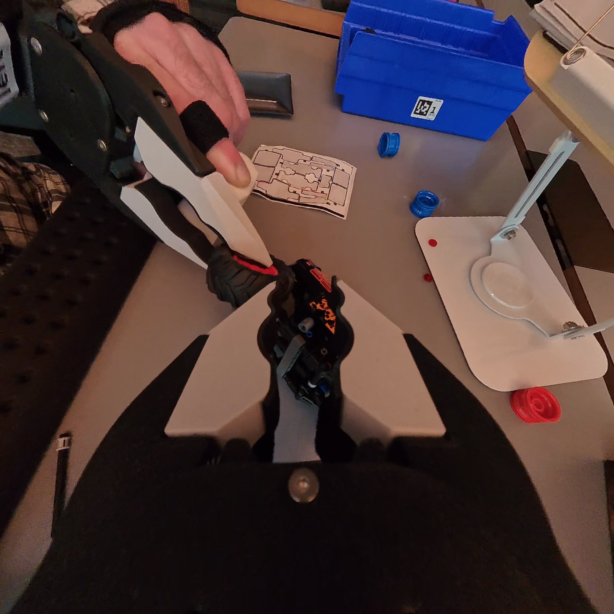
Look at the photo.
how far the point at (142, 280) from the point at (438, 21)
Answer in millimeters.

663 millimetres

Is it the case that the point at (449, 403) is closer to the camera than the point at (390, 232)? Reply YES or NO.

YES

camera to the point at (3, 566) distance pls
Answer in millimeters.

162 millimetres

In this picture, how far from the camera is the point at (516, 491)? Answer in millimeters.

52 millimetres

